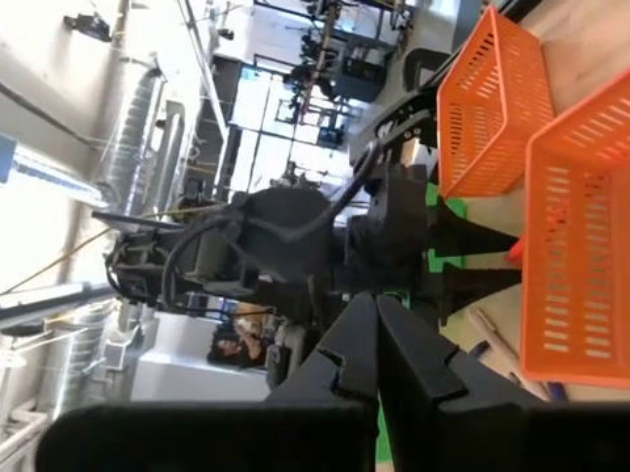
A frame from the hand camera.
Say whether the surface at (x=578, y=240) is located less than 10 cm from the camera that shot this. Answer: no
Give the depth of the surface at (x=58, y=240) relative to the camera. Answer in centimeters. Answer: The surface at (x=58, y=240) sits 355.3 cm from the camera.
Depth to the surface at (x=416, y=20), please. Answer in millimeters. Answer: The z-distance from the camera to the surface at (x=416, y=20) is 4314 mm.
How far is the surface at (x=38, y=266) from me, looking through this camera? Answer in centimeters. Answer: In this image, the depth of the surface at (x=38, y=266) is roughly 336.9 cm.
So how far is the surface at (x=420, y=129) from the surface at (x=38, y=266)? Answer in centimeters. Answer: The real-world distance between the surface at (x=420, y=129) and the surface at (x=38, y=266) is approximately 364.7 cm.
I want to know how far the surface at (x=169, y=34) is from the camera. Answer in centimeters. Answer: Measured from the camera, the surface at (x=169, y=34) is 403.5 cm away.
